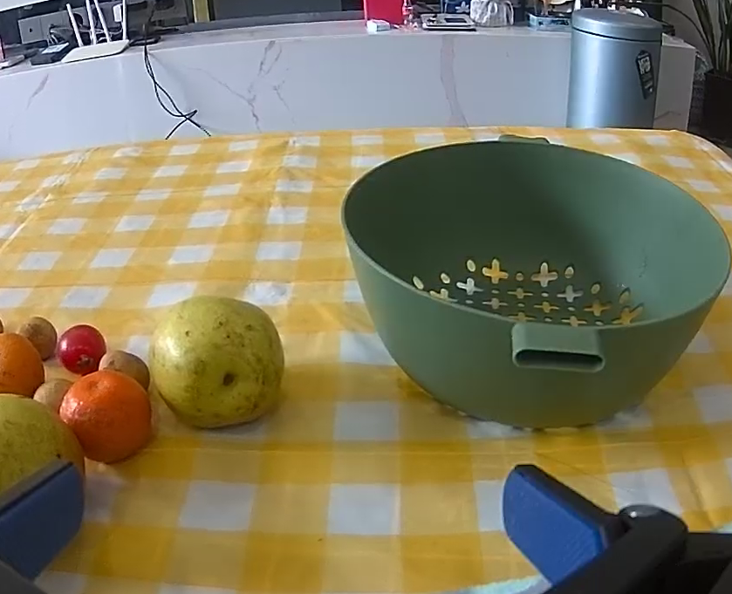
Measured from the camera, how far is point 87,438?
27.2 cm

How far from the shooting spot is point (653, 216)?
35.5 cm

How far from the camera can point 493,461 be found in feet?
0.94

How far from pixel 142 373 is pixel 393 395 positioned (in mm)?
128

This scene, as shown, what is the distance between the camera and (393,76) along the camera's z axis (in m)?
1.77

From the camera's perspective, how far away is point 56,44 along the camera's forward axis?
187.0cm

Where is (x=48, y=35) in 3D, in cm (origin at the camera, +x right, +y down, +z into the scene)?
(-104.3, -89.3, 188.8)

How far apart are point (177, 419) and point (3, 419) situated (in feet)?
0.32

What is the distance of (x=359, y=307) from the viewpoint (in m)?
0.39

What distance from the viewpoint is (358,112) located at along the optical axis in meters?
1.83

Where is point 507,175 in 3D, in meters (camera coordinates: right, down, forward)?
(0.089, -0.075, 0.399)

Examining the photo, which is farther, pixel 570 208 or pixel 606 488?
pixel 570 208

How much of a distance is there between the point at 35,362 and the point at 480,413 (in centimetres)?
22.6

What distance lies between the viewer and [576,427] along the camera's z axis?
0.989 ft

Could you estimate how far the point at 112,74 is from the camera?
1734mm

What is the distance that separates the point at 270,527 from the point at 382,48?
1.68 metres

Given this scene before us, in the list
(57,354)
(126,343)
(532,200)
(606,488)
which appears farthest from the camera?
(532,200)

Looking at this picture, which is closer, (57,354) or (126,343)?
(57,354)

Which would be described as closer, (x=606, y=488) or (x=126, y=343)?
(x=606, y=488)

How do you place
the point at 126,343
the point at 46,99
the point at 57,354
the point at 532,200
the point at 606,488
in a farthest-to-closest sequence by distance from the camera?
1. the point at 46,99
2. the point at 532,200
3. the point at 126,343
4. the point at 57,354
5. the point at 606,488

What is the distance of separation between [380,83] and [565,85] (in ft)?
1.78

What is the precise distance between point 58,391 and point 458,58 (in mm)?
1671

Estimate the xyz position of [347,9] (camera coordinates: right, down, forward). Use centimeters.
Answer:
(-4.1, -90.4, 192.2)
